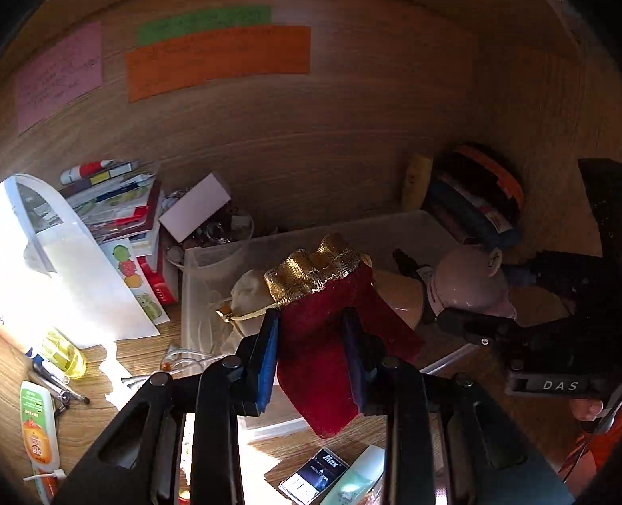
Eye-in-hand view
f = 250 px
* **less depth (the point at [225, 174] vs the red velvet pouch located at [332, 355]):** red velvet pouch located at [332, 355]
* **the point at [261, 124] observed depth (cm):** 25.5
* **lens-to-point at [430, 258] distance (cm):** 25.5
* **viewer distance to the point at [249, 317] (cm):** 13.7
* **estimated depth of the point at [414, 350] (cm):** 10.8
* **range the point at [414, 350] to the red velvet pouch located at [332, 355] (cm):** 4.2
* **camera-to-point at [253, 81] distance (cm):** 21.8
